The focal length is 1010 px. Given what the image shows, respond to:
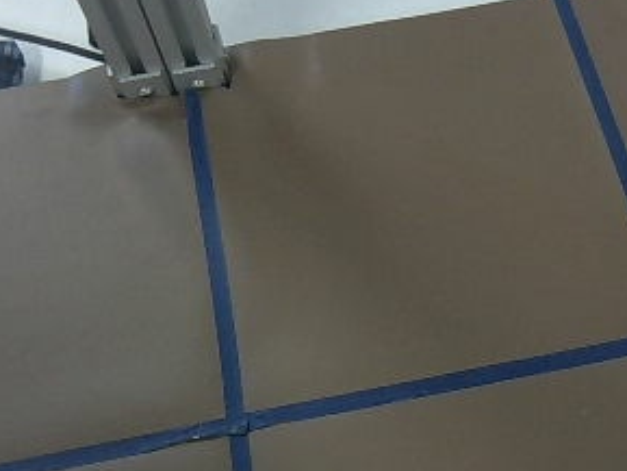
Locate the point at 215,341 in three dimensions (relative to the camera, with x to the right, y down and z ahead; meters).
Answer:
(-0.053, 0.058, 0.554)

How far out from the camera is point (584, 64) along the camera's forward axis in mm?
611

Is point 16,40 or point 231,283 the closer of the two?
point 231,283

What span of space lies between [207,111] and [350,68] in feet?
0.30

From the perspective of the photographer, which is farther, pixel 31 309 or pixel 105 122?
pixel 105 122

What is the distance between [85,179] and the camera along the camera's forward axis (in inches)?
23.93

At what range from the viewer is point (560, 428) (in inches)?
20.22

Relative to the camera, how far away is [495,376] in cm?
53.0

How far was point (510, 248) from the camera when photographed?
0.56 m

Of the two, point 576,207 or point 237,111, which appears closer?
point 576,207

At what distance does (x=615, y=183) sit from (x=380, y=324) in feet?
0.53

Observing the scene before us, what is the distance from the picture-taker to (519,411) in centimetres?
52.0

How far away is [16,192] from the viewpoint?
0.61 m

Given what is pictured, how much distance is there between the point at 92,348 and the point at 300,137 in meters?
0.17

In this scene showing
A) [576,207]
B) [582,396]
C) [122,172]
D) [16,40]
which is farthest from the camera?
[16,40]

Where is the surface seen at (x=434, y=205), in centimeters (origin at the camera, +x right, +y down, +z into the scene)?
(7.0, -1.7, 57.8)

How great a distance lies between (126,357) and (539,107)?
279mm

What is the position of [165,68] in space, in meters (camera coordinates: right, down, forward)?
(-0.085, -0.097, 0.601)

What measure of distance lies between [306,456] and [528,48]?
284 millimetres

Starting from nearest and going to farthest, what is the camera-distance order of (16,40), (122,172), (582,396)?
(582,396)
(122,172)
(16,40)

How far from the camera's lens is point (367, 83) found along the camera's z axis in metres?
0.62

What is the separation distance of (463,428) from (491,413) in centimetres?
1.7

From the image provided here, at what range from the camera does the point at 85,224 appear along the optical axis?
595mm
